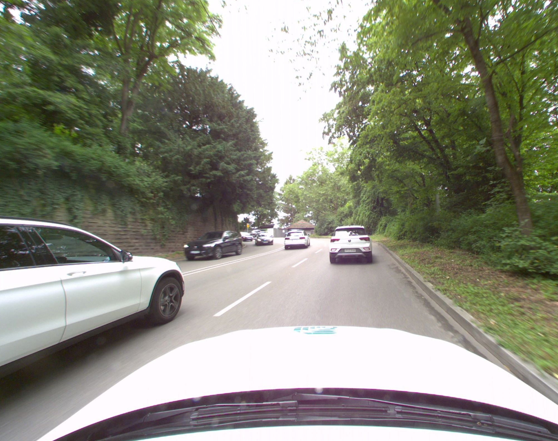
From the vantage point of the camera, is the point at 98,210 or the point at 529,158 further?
the point at 98,210

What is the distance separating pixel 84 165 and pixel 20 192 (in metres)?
2.26

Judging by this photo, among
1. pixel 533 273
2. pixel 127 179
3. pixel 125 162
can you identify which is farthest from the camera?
pixel 125 162

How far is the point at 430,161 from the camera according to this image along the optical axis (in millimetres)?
13709

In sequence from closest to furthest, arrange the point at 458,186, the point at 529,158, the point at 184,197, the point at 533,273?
1. the point at 533,273
2. the point at 529,158
3. the point at 458,186
4. the point at 184,197

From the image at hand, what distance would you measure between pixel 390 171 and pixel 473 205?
12.1 metres

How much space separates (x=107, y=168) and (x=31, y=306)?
12339 millimetres

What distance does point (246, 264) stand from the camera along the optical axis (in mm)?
12262

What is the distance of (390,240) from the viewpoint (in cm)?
1988

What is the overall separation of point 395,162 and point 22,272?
63.7ft

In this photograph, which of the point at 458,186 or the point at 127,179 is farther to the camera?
the point at 127,179

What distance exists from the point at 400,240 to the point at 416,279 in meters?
12.7

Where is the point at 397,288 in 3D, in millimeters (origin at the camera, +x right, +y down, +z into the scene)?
(2873, 1627, 6170)

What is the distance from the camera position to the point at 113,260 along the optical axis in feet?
12.7

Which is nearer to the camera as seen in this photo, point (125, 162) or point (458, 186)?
point (458, 186)

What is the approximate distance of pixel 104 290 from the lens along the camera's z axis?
11.5ft

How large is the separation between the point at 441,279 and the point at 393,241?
13.0 metres

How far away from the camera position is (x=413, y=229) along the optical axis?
54.3 feet

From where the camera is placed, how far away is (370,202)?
28641 mm

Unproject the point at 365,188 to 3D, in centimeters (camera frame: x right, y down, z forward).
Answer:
(1006, -367, 3009)

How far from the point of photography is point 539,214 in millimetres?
5129

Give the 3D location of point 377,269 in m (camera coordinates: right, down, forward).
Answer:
(3.47, 1.67, 8.98)

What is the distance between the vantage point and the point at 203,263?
45.1 ft
